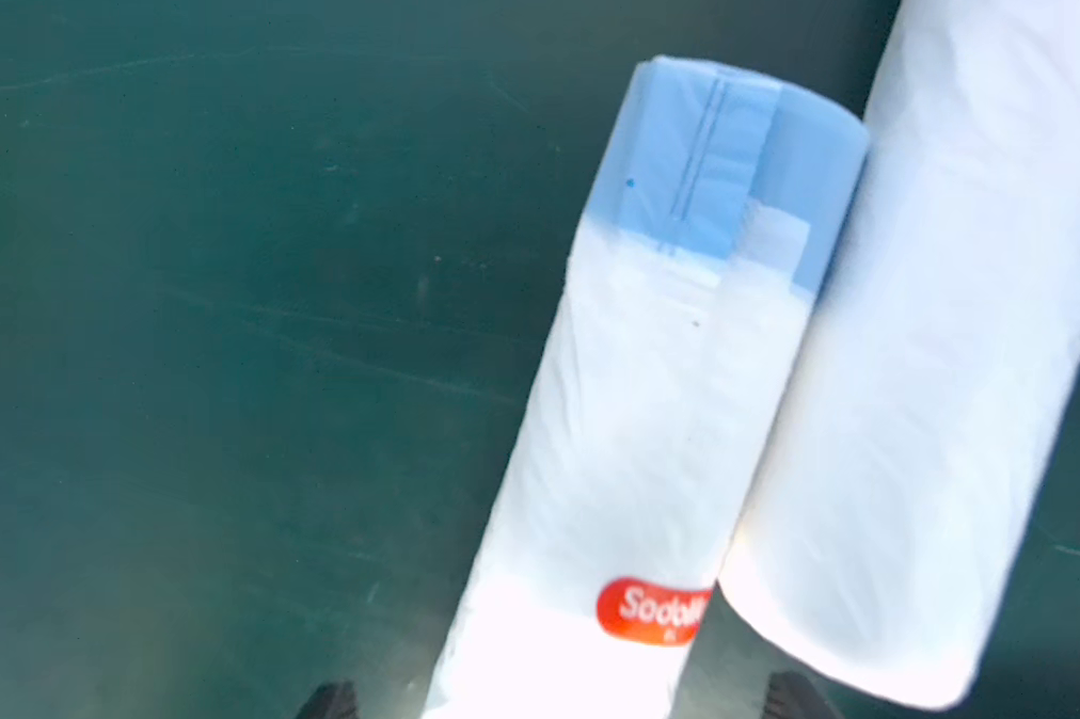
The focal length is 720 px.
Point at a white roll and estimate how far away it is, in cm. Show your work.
Position in the image: (613, 441)
Edge pixels: (505, 475), (723, 553)
Size in pixels = sqrt((723 - 505)^2 + (553 - 475)^2) = 232 px
True size ≈ 3.9 cm
Distance = focal length * true size / size in pixels = 720 * 3.9 / 232 = 12.1 cm
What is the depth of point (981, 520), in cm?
11.6
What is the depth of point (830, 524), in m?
0.12
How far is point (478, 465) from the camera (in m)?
0.16
